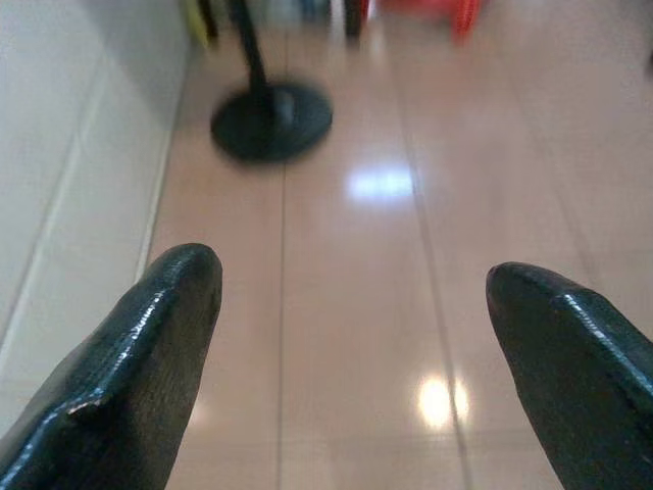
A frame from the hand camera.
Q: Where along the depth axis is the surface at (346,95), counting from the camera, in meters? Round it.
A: 1.04 meters
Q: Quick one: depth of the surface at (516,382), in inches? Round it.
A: 3 inches
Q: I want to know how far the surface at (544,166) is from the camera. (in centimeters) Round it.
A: 89 centimeters
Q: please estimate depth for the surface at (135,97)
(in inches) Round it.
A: 34 inches
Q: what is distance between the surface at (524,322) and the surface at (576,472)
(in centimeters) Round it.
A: 3 centimeters
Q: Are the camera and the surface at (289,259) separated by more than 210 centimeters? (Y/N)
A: N
